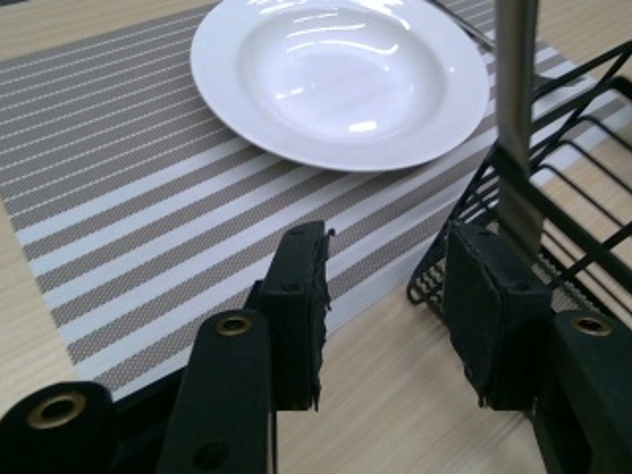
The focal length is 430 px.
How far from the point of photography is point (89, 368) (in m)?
0.221

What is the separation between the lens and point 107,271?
24.8 cm

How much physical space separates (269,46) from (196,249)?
0.573 ft

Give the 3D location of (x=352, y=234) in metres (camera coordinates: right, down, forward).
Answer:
(0.023, -0.002, 0.270)

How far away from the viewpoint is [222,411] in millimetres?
56

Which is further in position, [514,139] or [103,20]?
[103,20]

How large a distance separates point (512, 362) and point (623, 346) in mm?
18

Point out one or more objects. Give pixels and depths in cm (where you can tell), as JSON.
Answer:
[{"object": "wire caddy", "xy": [625, 245]}, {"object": "upright utensil", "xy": [514, 109], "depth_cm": 11.7}]

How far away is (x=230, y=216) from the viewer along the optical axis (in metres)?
0.271

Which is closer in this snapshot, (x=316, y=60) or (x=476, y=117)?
(x=476, y=117)

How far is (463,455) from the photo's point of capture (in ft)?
0.676

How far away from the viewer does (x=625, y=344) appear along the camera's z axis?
61 mm

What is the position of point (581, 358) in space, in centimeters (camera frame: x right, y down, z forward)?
(3.8, 1.8, 5.9)

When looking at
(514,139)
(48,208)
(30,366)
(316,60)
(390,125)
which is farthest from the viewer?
(316,60)

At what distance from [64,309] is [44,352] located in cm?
2.3

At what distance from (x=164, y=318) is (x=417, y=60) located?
0.266m

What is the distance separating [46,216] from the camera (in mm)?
264

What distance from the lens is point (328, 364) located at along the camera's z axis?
0.227 metres
